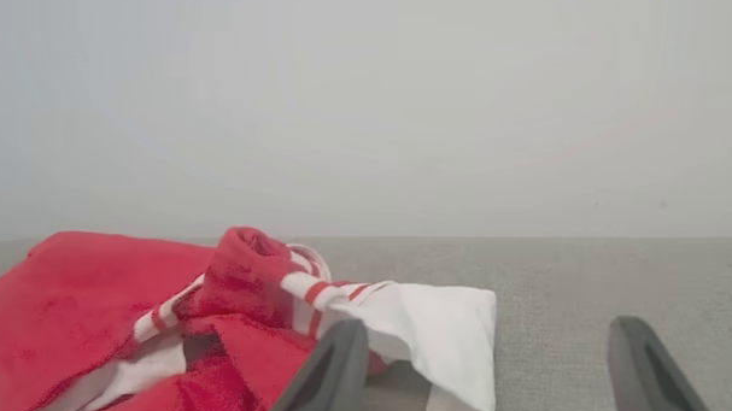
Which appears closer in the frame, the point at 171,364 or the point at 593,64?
the point at 171,364

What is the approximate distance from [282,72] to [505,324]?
34.7 cm

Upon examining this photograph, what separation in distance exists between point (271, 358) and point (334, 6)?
0.383 meters

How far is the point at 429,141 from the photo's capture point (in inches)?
22.48

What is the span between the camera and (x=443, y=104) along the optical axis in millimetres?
554

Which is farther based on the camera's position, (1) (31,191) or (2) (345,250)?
(1) (31,191)

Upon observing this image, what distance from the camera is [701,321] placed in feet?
0.984

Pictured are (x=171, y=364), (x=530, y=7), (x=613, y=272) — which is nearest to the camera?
(x=171, y=364)

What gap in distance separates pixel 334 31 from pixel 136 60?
0.610 feet

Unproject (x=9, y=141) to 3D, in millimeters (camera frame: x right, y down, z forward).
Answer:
(-346, -62, 653)

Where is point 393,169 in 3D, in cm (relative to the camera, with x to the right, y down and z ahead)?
(2.8, -3.5, 58.9)

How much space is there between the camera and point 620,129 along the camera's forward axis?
53.0cm

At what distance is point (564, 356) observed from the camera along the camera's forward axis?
0.291 metres

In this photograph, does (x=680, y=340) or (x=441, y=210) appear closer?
(x=680, y=340)

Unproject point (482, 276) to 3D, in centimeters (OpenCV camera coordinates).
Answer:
(7.4, 4.5, 37.0)

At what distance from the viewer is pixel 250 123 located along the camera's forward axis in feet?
1.961

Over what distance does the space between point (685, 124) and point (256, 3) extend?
400 mm

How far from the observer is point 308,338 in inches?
9.49

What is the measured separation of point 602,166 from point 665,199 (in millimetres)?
73

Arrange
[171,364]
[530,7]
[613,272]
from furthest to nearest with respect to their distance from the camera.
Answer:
[530,7] → [613,272] → [171,364]

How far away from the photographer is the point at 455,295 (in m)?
0.287

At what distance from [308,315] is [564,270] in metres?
0.194

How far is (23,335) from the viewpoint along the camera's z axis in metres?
0.274
